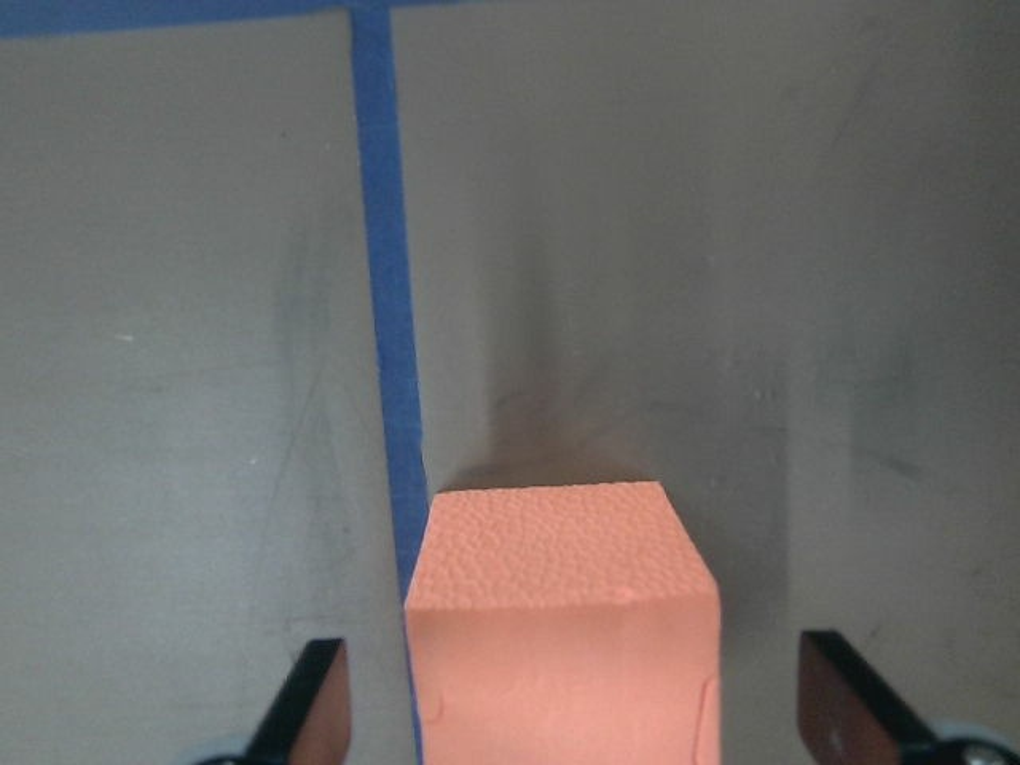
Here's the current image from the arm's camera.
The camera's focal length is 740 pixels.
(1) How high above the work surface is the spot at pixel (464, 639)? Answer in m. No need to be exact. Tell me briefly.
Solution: Measured up from the work surface, the spot at pixel (464, 639) is at 0.05 m.
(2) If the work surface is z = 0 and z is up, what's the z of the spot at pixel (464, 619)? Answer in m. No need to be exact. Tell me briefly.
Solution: The spot at pixel (464, 619) is 0.05 m above the work surface.
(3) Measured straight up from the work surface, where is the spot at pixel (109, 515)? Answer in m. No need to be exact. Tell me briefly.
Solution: Measured up from the work surface, the spot at pixel (109, 515) is at 0.00 m.
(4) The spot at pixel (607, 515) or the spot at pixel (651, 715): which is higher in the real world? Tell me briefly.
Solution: The one that's higher is the spot at pixel (651, 715).
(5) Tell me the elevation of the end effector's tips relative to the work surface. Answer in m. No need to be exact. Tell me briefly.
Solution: The fingertips are 0.03 m off the work surface.
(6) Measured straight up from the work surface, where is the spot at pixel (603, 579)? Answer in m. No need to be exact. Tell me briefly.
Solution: Relative to the work surface, the height of the spot at pixel (603, 579) is 0.05 m.
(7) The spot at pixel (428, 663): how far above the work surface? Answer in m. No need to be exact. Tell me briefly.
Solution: Relative to the work surface, the height of the spot at pixel (428, 663) is 0.05 m.
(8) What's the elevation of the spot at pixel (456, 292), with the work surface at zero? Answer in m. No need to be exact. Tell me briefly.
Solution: Measured up from the work surface, the spot at pixel (456, 292) is at 0.00 m.
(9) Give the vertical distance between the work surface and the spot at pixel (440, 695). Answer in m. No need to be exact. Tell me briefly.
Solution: The spot at pixel (440, 695) is 0.05 m above the work surface.
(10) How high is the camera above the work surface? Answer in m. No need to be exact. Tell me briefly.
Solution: The camera is 0.17 m above the work surface.
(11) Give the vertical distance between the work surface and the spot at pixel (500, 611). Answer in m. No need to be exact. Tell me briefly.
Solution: Measured up from the work surface, the spot at pixel (500, 611) is at 0.05 m.
